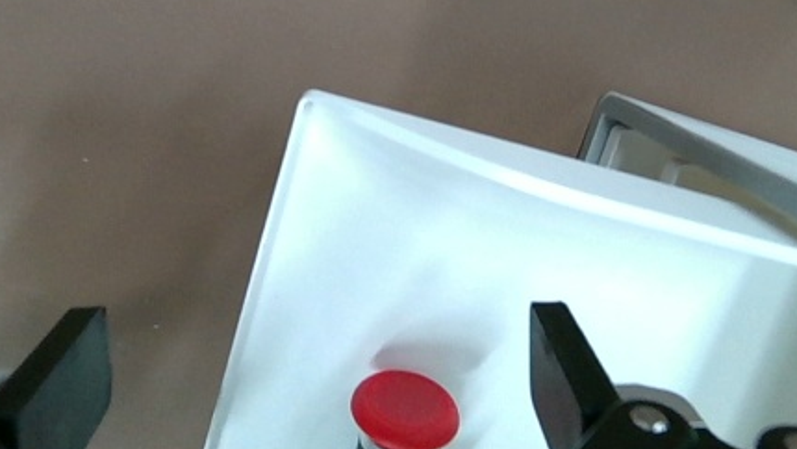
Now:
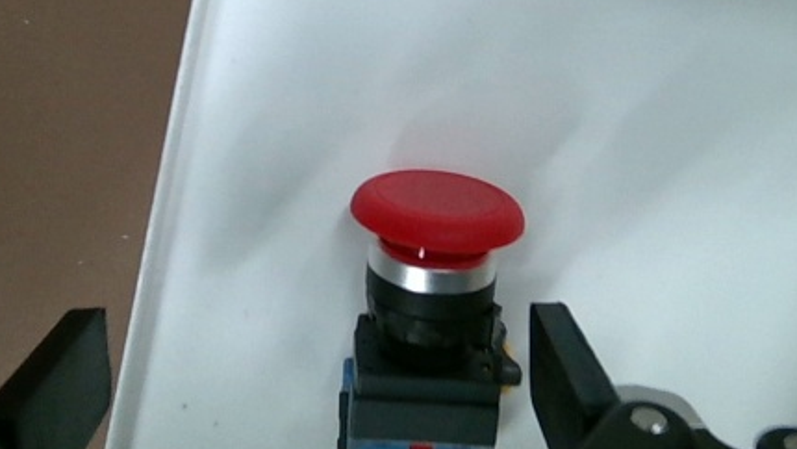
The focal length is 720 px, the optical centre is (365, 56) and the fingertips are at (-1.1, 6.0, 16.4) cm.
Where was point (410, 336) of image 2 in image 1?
out of view
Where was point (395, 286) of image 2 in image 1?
out of view
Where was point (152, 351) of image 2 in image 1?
out of view
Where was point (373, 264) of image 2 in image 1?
[363, 443]
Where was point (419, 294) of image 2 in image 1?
out of view
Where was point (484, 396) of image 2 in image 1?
out of view
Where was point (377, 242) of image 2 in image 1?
[366, 435]
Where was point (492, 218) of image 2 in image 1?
[439, 425]
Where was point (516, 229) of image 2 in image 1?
[452, 432]
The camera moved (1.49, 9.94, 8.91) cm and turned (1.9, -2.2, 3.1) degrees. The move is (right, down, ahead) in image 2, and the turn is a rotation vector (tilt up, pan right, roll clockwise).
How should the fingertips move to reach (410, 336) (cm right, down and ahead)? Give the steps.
In image 1: out of view, so can't triangulate
Estimated depth ≈ 15.3 cm
Right of the camera = (x − centre x) × depth ÷ focal length = (410 − 365) × 15.3 ÷ 720 = 1.0 cm
Down from the camera = (y − centre y) × depth ÷ focal length = (336 − 56) × 15.3 ÷ 720 = 6.0 cm
From the fingertips = (right, down, depth) − fingertips = (1.0, 6.0, 15.3) − (-1.1, 6.0, 16.4) = (2.1, 0.0, -1.1) cm
If I closed now, would that point be between the fingertips? maybe
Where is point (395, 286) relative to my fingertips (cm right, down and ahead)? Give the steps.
In image 1: out of view, so can't triangulate
Estimated depth ≈ 15.2 cm
Right of the camera = (x − centre x) × depth ÷ focal length = (395 − 365) × 15.2 ÷ 720 = 0.6 cm
Down from the camera = (y − centre y) × depth ÷ focal length = (286 − 56) × 15.2 ÷ 720 = 4.9 cm
From the fingertips = (right, down, depth) − fingertips = (0.6, 4.9, 15.2) − (-1.1, 6.0, 16.4) = (1.7, -1.1, -1.2) cm
If I closed now, would that point be between the fingertips? maybe
